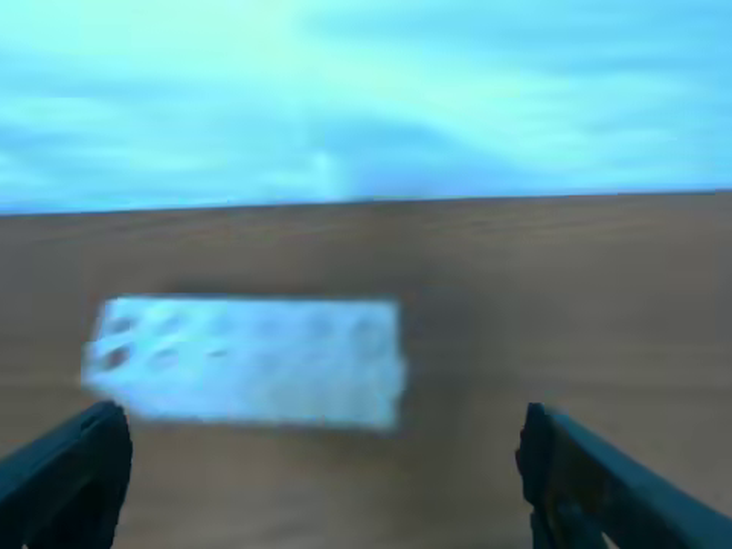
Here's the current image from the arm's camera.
**Question:** Please tell me the depth of the rack seen at (249, 362) as seen from the camera.
A. 0.280 meters
B. 0.597 meters
**Answer:** A

**Question:** Do you think pixel (37, 330) or pixel (490, 25) is closer to the camera?
A. pixel (37, 330)
B. pixel (490, 25)
**Answer:** B

**Question:** Tell me which of pixel (170, 342) and pixel (589, 234) is more distant from the lens.
A. pixel (589, 234)
B. pixel (170, 342)
**Answer:** A

**Question:** What's the distance to pixel (382, 510) from the camera position?
A. 0.040 meters
B. 0.319 meters
C. 0.080 meters
D. 0.160 meters
**Answer:** B

**Question:** How far do you reckon the rack seen at (249, 362) is from pixel (37, 330)?
A. 0.230 meters
B. 0.111 meters
**Answer:** A

**Question:** Estimate how far pixel (354, 310) lies from pixel (388, 96) in the physical scene.
A. 0.161 meters
B. 0.281 meters
**Answer:** A

**Question:** Who's closer to the camera, pixel (388, 96) or pixel (354, 310)?
A. pixel (388, 96)
B. pixel (354, 310)
**Answer:** B

